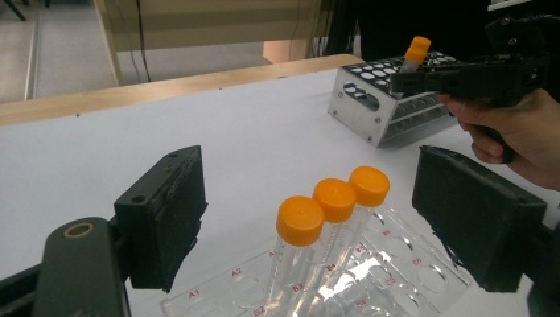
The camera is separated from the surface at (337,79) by 407 mm.
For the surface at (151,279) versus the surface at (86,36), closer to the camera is the surface at (151,279).
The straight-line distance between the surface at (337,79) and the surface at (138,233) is 383 mm.
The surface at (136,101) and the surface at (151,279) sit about 436 mm from each other.
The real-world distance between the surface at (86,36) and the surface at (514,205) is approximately 3058 mm.
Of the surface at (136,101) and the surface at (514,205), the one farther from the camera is the surface at (136,101).
